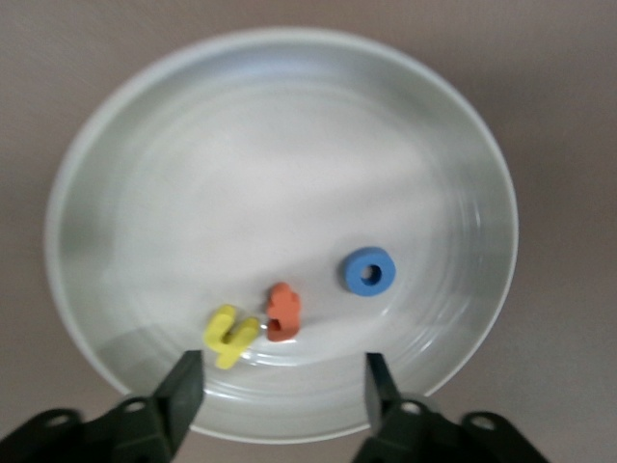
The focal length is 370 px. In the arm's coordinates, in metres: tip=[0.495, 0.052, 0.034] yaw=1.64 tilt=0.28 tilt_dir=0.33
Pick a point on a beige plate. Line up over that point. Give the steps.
Beige plate: at (145, 155)
Going straight down, the gripper lands at: (284, 327)
Offset right in the image ≈ -0.053 m
Offset up in the image ≈ 0.090 m
Image right, in the arm's axes = (cos(yaw), sin(yaw)) = (cos(1.64), sin(1.64)) = (-0.069, 0.998)
Image up, in the arm's axes = (-sin(yaw), cos(yaw)) = (-0.998, -0.069)
Move = offset right × image right + offset up × image up = -0.053 × (-0.069, 0.998) + 0.090 × (-0.998, -0.069) = (-0.086, -0.059) m
New position = tip + move = (0.495, 0.052) + (-0.086, -0.059) = (0.409, -0.007) m
Distance to move = √((-0.086)² + (-0.059)²) = 0.104 m
Lined up before the move (within 0.02 m)? 0.104 ≥ 0.02, so no
